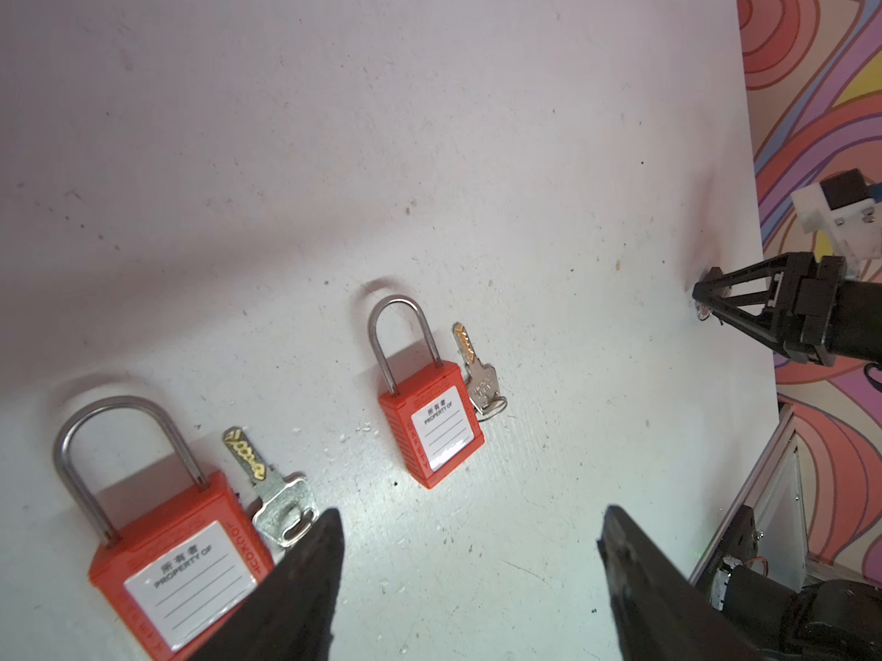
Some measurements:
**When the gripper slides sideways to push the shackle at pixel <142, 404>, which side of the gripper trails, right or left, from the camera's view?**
right

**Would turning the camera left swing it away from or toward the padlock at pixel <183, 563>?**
toward

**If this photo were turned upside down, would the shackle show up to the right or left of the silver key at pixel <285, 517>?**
right

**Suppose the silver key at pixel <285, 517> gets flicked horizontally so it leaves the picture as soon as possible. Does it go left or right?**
left

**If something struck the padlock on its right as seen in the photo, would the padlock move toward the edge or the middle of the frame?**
the edge

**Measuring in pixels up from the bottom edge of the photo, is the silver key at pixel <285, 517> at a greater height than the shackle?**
no

